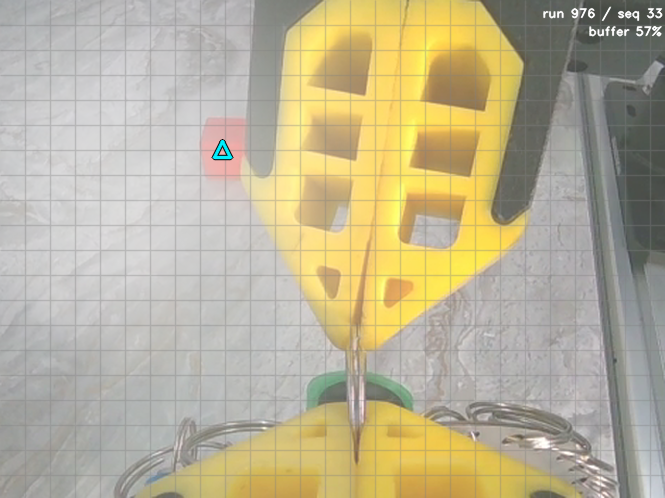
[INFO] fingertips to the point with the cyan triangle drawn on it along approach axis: 0.266 m.
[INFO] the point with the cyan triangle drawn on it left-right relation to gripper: Left.
